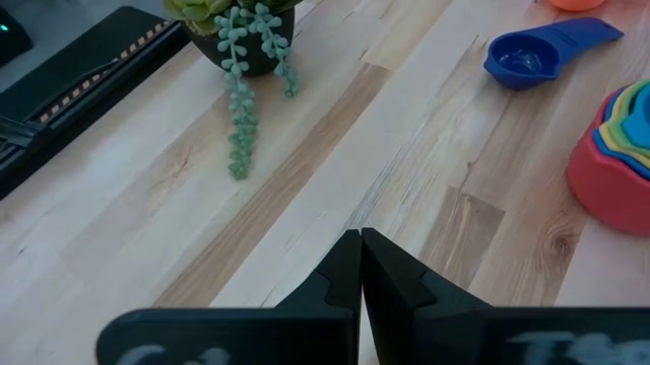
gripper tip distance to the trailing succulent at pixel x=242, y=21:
0.229 metres
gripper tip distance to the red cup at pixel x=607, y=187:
0.164 metres
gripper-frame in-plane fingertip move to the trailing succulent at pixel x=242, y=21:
left: 0.080 metres, up: 0.090 metres
